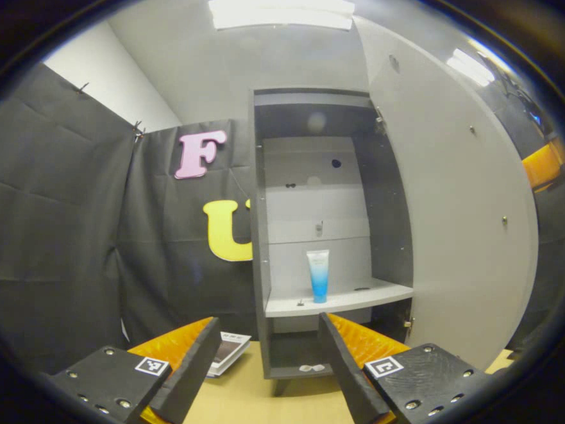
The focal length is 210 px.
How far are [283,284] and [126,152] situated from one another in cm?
123.7

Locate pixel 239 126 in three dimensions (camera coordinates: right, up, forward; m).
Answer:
(-0.253, 0.600, 1.133)

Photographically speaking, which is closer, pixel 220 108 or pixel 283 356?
pixel 283 356

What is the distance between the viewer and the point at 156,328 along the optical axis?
754mm

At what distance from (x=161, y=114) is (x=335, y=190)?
241.3cm

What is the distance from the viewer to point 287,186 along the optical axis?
2.454 ft

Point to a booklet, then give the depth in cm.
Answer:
[231,349], 51.2 cm

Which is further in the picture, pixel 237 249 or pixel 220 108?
pixel 220 108

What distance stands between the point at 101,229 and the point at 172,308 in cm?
58.5

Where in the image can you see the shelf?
[338,301]

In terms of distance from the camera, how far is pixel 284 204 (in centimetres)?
73.1

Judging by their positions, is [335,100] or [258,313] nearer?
[258,313]

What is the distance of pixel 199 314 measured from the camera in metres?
0.80

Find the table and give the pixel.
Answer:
(251,405)

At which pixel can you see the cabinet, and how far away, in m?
(323, 226), 0.707 m

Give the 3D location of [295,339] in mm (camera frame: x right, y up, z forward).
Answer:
(49, -464, 540)

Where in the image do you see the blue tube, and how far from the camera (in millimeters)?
(318, 276), 429 millimeters

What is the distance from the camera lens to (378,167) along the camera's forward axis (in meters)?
0.59

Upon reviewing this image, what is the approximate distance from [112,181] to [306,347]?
1.26 metres

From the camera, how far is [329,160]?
774mm

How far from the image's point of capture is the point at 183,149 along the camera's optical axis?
3.448 ft

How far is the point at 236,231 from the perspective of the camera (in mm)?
912
